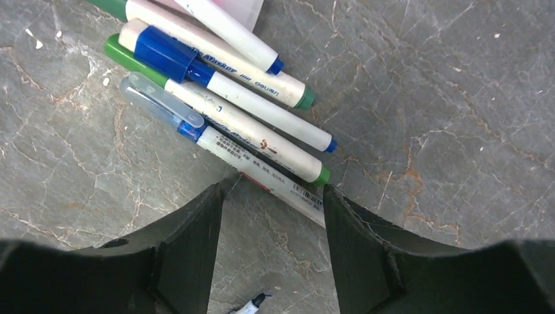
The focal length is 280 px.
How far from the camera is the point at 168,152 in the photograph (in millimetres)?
146

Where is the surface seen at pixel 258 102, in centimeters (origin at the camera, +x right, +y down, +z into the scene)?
(-0.9, -2.6, 13.5)

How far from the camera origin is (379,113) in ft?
0.507

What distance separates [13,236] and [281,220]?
0.461ft

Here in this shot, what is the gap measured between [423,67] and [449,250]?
0.116 metres

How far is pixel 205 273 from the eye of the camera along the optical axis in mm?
110

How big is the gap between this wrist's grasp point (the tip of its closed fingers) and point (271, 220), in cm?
2.2

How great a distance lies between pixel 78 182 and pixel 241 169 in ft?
0.278

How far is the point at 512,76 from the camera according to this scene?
15.9 centimetres

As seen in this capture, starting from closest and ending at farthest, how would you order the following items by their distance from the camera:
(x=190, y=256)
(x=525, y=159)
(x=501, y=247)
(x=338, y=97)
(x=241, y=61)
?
(x=501, y=247) < (x=190, y=256) < (x=241, y=61) < (x=338, y=97) < (x=525, y=159)

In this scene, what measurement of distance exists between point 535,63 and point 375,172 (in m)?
0.108

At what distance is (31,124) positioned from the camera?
13.6 cm

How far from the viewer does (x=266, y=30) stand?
138 mm

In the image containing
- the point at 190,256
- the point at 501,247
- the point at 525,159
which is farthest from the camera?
the point at 525,159

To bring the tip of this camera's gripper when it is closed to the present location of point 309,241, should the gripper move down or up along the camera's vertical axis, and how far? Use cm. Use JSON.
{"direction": "down", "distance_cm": 3.3}

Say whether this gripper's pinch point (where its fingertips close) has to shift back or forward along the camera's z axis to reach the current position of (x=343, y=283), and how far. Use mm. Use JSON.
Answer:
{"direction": "back", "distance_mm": 44}

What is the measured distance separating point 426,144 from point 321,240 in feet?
0.271

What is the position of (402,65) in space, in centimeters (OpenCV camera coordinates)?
(6.8, -5.0, 15.0)

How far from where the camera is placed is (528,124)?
6.57 inches

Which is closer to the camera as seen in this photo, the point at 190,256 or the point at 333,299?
the point at 190,256

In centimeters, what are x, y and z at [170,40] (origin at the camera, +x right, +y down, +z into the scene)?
(-4.6, -5.1, 12.2)

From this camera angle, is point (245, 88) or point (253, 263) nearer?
point (245, 88)

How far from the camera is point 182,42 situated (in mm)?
126

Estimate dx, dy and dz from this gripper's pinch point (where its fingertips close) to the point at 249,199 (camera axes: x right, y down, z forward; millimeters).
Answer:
(-13, 6, 7)

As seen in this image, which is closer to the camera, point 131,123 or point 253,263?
point 131,123

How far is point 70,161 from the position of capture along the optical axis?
0.464ft

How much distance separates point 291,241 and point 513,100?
0.500ft
